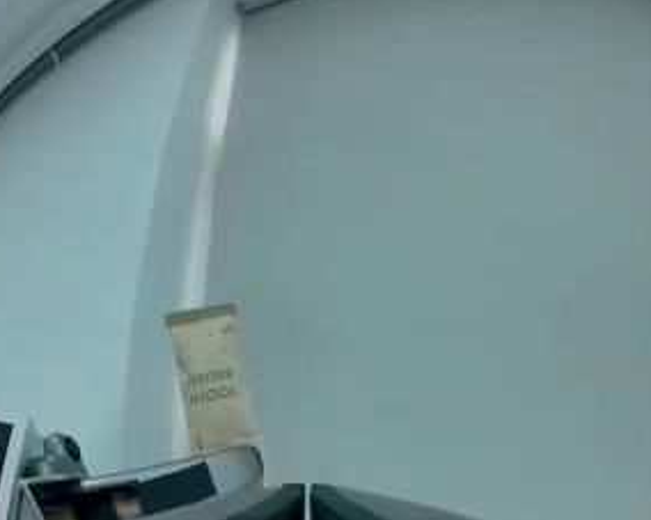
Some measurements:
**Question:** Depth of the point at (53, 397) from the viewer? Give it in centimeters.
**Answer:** Looks like 52.1 cm.

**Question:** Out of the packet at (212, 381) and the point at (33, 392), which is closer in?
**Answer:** Closer: the packet at (212, 381)

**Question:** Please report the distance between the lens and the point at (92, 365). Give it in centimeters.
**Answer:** About 51.9 cm.

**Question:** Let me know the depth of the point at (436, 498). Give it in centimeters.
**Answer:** The point at (436, 498) sits about 44.5 cm away.

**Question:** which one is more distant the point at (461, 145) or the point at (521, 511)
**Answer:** The point at (461, 145) is farther.

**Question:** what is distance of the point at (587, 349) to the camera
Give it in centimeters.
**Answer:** Looks like 48.0 cm.

